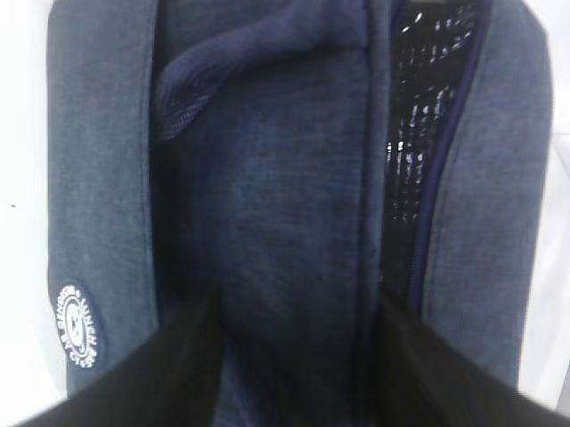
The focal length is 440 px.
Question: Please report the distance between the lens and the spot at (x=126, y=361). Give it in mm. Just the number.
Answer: 81

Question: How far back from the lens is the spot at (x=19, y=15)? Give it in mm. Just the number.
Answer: 211

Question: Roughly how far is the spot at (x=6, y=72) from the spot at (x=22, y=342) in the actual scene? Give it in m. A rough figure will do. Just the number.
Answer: 0.14

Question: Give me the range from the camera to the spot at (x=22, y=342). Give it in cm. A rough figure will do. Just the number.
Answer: 23

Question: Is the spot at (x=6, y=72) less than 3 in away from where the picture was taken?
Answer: no

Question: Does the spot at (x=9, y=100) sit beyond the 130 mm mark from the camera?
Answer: yes

